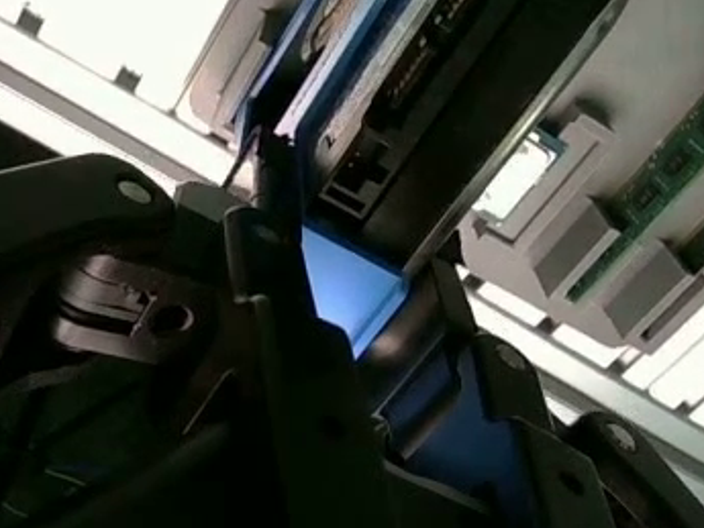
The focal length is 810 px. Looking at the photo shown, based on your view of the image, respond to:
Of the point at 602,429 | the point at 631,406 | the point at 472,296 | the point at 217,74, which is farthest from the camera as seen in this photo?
the point at 631,406

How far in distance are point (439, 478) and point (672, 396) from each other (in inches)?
11.31

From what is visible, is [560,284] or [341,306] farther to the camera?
[560,284]

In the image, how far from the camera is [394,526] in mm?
75

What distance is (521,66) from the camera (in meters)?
0.126

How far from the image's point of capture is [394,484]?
0.092 meters

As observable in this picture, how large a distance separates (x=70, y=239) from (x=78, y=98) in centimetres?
21.8

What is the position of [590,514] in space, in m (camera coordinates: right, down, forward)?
(0.026, 0.028, 0.093)

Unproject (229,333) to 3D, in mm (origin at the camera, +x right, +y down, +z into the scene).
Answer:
(-15, 8, 97)

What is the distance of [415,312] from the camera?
13.7cm

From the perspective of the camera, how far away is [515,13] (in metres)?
0.124

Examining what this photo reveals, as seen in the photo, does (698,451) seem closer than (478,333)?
No

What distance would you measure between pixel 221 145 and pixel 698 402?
0.239 metres

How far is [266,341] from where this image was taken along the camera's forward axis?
0.296 feet

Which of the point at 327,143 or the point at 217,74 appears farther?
the point at 217,74

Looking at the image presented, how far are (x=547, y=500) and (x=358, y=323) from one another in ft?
0.179

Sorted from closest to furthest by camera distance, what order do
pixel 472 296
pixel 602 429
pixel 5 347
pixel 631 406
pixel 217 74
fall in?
pixel 5 347 → pixel 602 429 → pixel 217 74 → pixel 472 296 → pixel 631 406

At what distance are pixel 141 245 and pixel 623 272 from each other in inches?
10.28

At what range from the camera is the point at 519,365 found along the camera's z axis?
4.97 inches

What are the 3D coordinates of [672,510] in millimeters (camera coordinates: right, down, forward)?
(42, 33, 111)

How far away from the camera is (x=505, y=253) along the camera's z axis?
0.321 meters

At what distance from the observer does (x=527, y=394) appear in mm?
120
